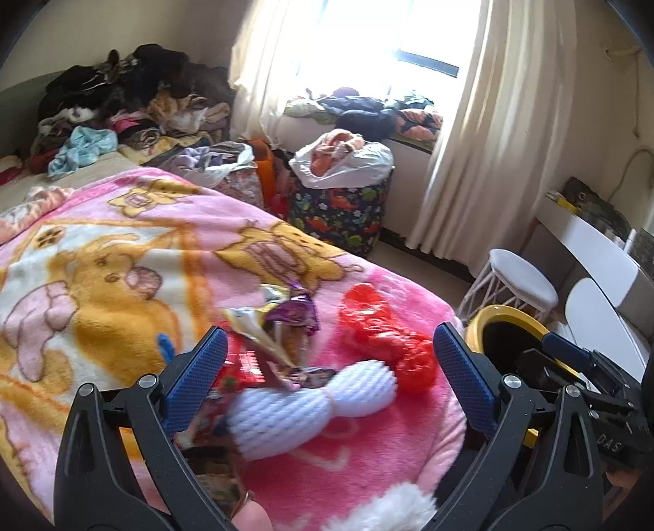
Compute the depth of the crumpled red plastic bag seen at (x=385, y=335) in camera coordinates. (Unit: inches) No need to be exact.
approx. 10in
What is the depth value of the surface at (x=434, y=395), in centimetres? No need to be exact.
approx. 24cm
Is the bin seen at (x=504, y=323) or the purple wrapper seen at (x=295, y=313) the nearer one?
the purple wrapper
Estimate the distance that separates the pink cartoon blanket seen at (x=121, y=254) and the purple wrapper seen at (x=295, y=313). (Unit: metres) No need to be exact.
approx. 0.28m
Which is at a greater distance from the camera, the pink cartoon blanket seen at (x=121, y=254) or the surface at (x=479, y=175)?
the surface at (x=479, y=175)
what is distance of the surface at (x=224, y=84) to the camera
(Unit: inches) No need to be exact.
approx. 54in
